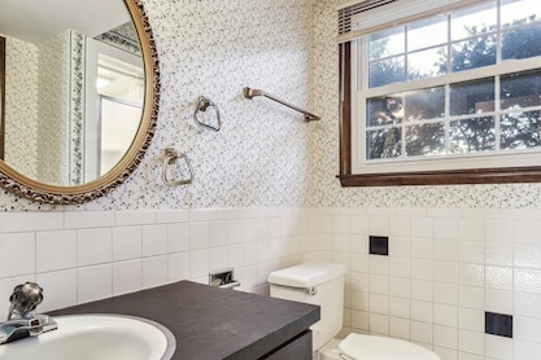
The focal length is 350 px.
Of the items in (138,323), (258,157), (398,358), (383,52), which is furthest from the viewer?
(383,52)

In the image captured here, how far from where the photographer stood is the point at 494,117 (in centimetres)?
191

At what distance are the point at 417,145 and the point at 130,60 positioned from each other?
5.27 feet

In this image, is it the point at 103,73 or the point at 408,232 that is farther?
the point at 408,232

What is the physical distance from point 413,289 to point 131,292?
1554mm

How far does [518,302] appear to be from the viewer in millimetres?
1740

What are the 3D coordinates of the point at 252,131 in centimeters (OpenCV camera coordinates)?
(-10, -24, 180)

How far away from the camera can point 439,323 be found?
1.90 meters

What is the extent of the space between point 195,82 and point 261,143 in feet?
1.72

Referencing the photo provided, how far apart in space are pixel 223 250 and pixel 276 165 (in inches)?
25.4

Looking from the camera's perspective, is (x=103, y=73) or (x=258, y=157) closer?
(x=103, y=73)

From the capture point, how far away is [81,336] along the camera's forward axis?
0.77m

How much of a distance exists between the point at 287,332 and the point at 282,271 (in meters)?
0.92

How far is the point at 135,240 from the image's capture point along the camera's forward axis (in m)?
1.15

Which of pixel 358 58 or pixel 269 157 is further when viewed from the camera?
pixel 358 58

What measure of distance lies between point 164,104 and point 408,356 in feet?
4.93

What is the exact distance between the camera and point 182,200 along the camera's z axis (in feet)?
4.47

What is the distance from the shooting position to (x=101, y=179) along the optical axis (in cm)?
106

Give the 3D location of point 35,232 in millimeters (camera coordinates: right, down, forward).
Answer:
(-640, 144, 892)

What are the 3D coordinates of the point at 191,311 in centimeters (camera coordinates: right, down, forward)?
(-22, 37, 93)

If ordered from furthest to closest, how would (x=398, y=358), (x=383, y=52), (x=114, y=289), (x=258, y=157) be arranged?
(x=383, y=52), (x=258, y=157), (x=398, y=358), (x=114, y=289)

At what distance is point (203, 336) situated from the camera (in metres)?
0.76

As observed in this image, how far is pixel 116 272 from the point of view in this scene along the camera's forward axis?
1.08m
